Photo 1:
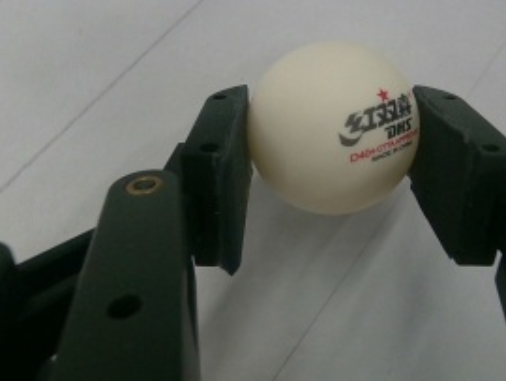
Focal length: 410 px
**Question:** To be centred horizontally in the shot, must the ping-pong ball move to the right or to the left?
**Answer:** left

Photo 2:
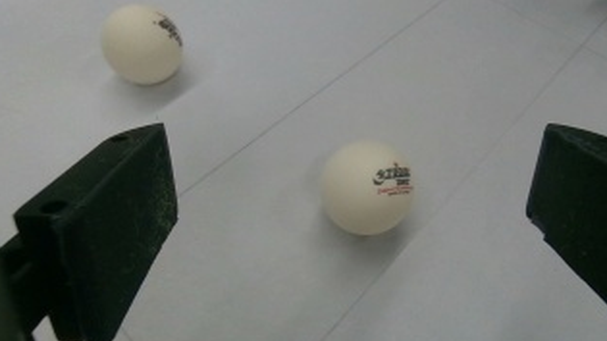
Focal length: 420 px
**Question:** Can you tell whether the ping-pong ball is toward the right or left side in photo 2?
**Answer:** left

